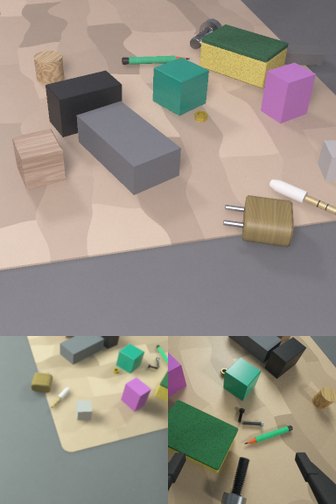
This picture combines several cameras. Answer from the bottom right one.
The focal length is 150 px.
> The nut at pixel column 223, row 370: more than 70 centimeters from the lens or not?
no
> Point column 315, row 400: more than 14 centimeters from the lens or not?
yes
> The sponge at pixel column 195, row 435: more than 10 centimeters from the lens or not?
yes
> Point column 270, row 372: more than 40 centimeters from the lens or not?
no
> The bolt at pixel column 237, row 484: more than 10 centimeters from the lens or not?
yes
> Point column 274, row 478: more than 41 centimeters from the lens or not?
no
